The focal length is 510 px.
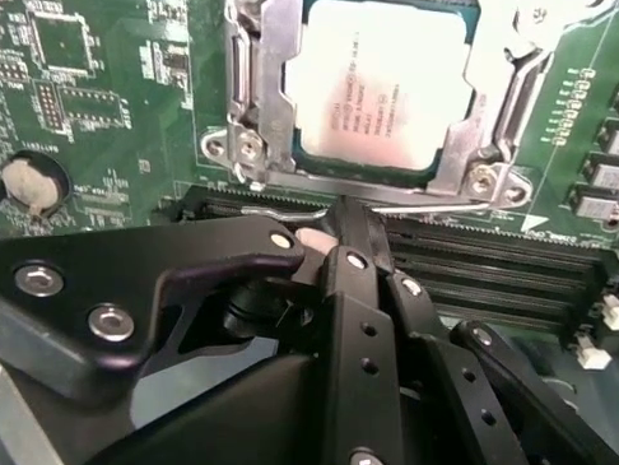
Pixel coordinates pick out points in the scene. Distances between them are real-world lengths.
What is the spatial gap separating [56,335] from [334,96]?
99 mm

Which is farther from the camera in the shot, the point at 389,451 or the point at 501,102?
the point at 501,102

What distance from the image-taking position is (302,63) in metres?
0.136

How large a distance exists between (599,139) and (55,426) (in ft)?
0.479

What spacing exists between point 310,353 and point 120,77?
10.9cm

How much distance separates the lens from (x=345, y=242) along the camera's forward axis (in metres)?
0.130

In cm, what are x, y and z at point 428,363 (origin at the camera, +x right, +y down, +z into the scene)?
(2.3, 2.5, 9.7)

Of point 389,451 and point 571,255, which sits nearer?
point 389,451

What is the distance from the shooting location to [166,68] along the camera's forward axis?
0.151 meters

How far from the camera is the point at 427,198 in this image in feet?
0.522

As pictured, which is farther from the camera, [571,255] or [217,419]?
[571,255]

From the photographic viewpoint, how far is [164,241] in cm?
9.2

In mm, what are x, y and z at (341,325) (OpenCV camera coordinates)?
(6, 16, 89)

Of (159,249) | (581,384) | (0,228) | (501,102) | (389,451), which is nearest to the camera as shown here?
(389,451)

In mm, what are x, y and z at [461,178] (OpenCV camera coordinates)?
(45, -16, 150)

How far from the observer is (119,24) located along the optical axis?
145mm

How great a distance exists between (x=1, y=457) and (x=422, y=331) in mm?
78

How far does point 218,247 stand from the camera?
3.84 inches

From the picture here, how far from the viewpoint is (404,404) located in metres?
0.089

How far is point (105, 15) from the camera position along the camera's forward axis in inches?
5.68

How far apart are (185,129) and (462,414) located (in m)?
0.121

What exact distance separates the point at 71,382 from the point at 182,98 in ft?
0.358

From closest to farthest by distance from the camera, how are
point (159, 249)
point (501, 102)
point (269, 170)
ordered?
point (159, 249), point (501, 102), point (269, 170)
